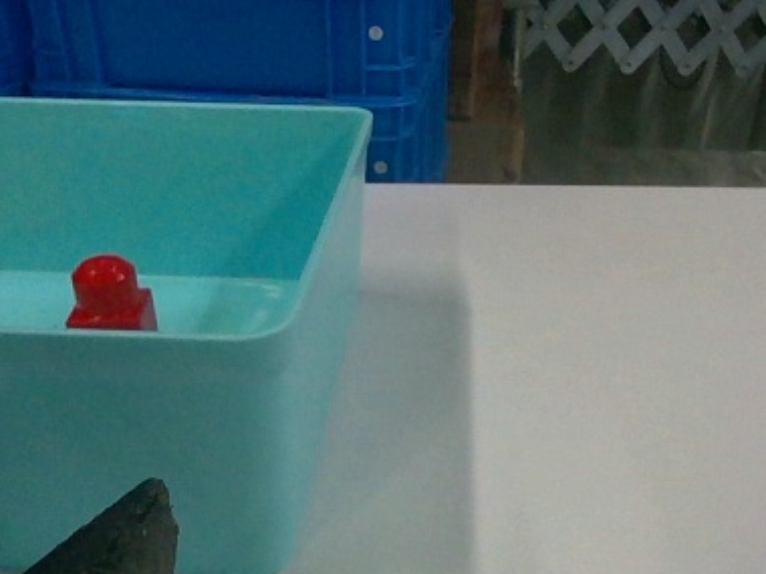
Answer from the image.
the depth move for the blue box @ (77,436) to reach the red block @ (109,293), relative to the camera, is farther
Relative to the gripper, the blue box @ (77,436) is on the left.
As viewed by the camera, the red block @ (109,293) sits, relative to the gripper fingers, on the left.
Sliding the red block @ (109,293) over to the blue box @ (77,436) would move it in the image in this vertical direction: down.
